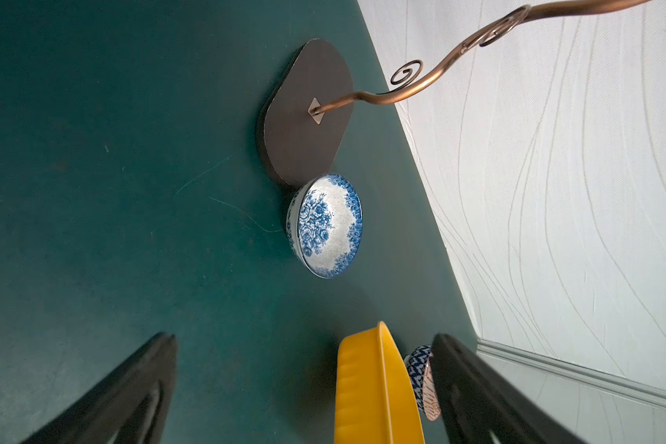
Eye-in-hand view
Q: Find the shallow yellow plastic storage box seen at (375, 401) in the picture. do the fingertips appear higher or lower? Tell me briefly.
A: The fingertips are higher in the picture.
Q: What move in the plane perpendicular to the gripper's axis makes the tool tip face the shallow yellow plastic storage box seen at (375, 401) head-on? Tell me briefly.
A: 3 in right and 8 in down, then it's aligned.
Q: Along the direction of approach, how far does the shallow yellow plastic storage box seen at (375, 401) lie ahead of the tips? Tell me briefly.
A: 3 in ahead.
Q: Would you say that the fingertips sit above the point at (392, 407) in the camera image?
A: Yes.
